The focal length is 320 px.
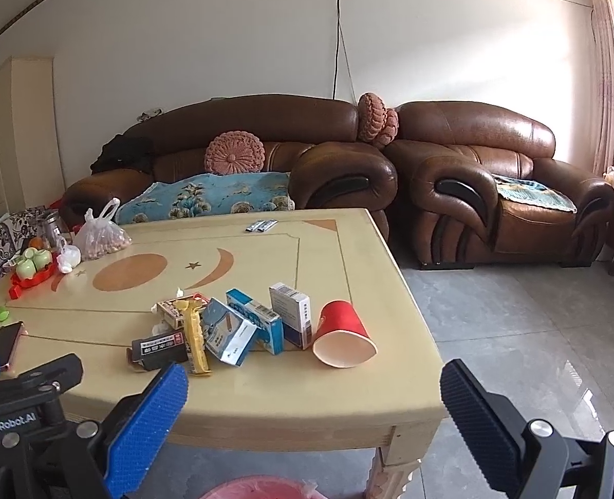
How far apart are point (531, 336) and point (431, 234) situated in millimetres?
695

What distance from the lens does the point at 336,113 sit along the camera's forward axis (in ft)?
6.13

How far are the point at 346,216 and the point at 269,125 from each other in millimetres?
1159

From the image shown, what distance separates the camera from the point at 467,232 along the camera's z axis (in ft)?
4.83

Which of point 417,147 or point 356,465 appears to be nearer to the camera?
point 356,465

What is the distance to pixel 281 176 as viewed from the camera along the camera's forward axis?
1.70 metres

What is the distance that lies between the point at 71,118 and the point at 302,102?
2103 millimetres

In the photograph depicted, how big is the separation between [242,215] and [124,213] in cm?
87.2

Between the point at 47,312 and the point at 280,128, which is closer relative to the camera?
the point at 47,312

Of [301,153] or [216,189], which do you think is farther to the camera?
[301,153]

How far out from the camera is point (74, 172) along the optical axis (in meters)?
2.28

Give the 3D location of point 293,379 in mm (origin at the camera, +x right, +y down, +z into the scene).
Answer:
(-18, 170, 392)

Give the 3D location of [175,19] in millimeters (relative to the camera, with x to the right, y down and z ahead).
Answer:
(-995, -1778, 1787)

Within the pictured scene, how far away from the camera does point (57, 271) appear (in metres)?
0.73

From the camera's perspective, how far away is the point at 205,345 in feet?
1.35

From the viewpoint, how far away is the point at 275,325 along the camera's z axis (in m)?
0.41

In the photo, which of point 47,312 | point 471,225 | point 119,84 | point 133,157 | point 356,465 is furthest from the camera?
point 119,84

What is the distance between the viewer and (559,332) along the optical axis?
1.02 metres

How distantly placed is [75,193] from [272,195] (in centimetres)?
118.6

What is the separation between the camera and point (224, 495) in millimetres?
394

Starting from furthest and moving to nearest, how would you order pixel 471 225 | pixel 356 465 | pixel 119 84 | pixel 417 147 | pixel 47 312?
pixel 119 84, pixel 417 147, pixel 471 225, pixel 356 465, pixel 47 312

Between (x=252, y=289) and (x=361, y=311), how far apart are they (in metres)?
0.22

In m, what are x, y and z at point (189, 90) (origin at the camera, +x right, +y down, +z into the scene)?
(-0.867, -1.199, 2.027)
